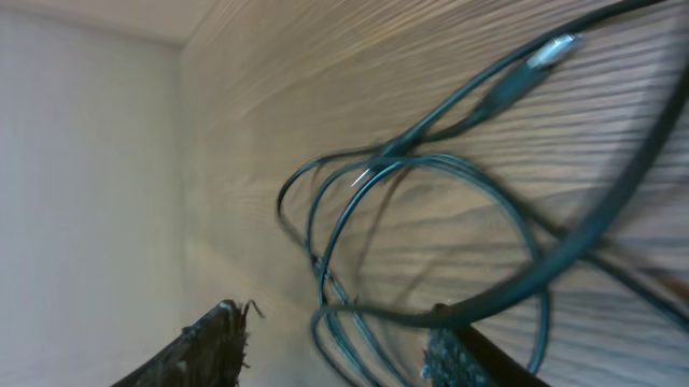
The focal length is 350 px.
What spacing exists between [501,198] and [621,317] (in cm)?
6.3

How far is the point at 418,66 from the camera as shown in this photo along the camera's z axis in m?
0.20

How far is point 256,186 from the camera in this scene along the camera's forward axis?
0.40 m

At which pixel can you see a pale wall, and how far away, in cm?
[87, 161], 65.9 cm

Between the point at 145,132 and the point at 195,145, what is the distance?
15.6 cm

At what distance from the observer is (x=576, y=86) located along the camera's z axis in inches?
5.38

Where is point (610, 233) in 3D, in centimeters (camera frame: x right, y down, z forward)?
(10.1, 1.6, 12.9)

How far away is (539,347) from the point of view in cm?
15.1

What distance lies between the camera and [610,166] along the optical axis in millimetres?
128

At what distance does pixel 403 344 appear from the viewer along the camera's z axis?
22.0cm

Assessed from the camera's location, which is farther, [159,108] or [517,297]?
[159,108]

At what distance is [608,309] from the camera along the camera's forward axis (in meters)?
0.13

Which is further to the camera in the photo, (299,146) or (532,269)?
(299,146)

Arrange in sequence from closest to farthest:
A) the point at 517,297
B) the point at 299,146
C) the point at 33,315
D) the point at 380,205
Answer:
the point at 517,297, the point at 380,205, the point at 299,146, the point at 33,315

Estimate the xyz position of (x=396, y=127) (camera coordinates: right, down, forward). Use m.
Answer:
(0.034, -0.040, 0.218)

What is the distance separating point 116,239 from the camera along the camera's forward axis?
688 mm

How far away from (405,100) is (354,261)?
0.394ft

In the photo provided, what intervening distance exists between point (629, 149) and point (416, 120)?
104mm
